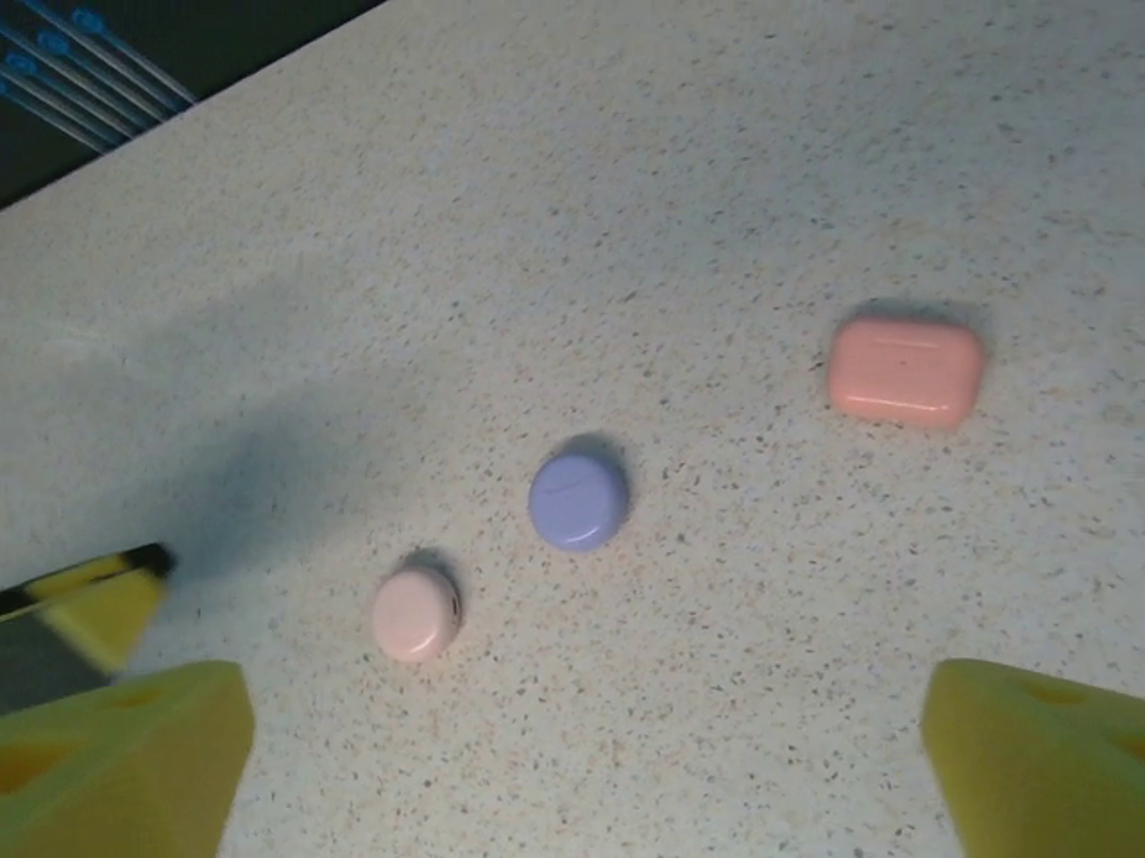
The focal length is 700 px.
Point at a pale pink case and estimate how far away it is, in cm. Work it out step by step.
Position in the image: (904, 370)
Opposite edges: (901, 420), (912, 320)
Span in the image = √((912 − 901)² + (420 − 320)²) = 101 px
Actual span ≈ 4.2 cm
Depth = focal length × actual span ÷ span in the image = 700 × 4.2 ÷ 101 = 29.1 cm
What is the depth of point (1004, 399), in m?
0.289
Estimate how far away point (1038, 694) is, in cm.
7.8
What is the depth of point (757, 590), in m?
0.311
